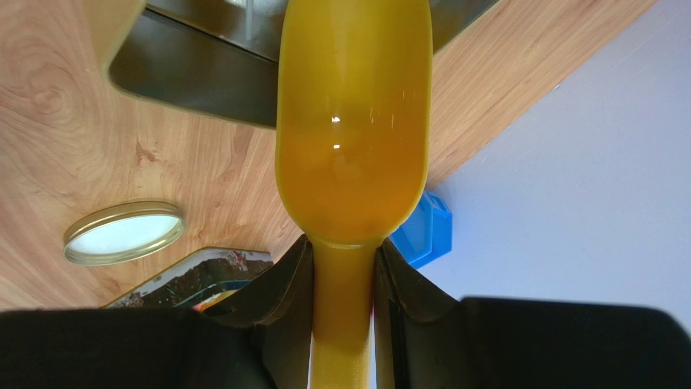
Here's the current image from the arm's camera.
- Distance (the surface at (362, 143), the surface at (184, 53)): 10.4 cm
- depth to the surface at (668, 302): 42.6 cm
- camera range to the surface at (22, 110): 15.2 cm
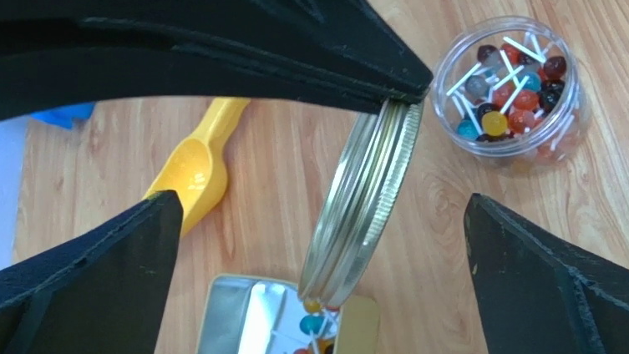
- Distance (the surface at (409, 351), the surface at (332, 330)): 5.7 cm
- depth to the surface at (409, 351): 36.1 cm
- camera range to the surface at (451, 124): 36.4 cm
